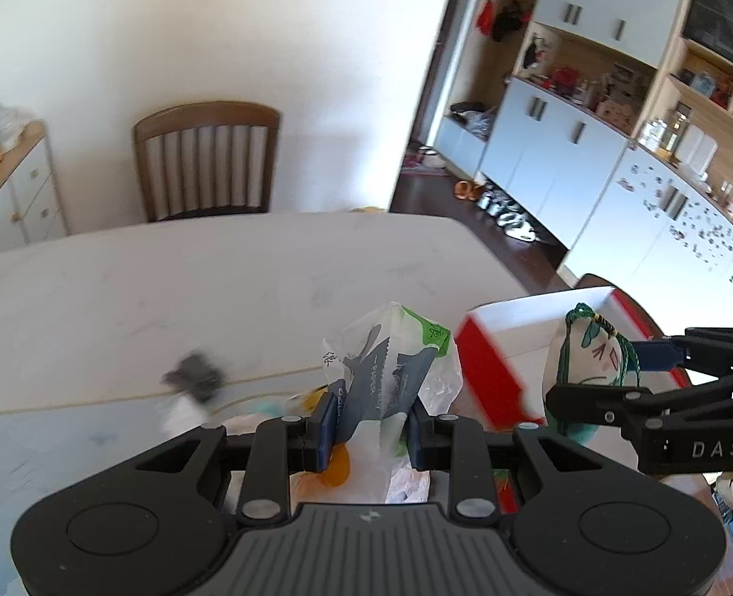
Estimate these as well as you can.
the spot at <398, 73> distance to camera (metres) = 1.09
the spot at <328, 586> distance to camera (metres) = 0.04
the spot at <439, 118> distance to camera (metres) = 2.81
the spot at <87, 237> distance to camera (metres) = 0.45
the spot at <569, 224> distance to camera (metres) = 1.93
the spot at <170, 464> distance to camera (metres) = 0.08
